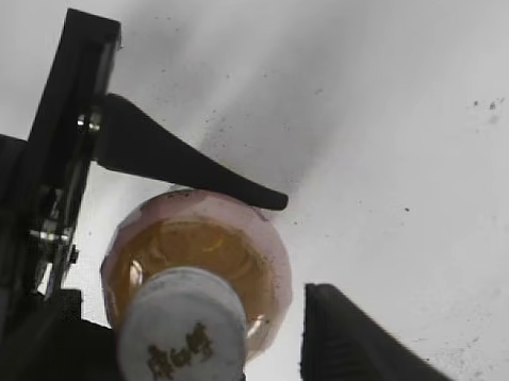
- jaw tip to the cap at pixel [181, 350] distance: 1.1 cm
